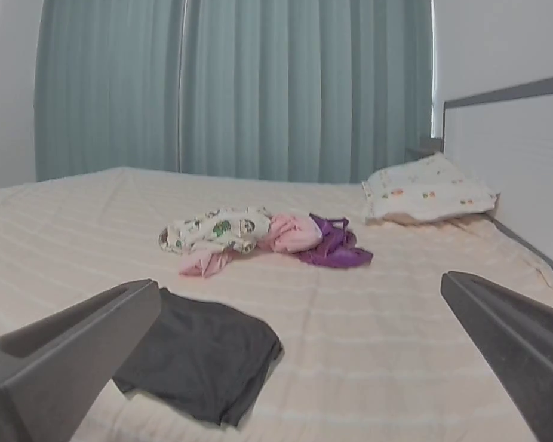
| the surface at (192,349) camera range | 43 centimetres |
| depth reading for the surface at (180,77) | 195 centimetres |
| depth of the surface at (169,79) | 198 centimetres |
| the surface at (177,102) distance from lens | 202 centimetres |
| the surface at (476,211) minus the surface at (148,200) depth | -34 centimetres |
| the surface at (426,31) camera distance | 155 centimetres |
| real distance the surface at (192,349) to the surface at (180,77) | 199 centimetres |
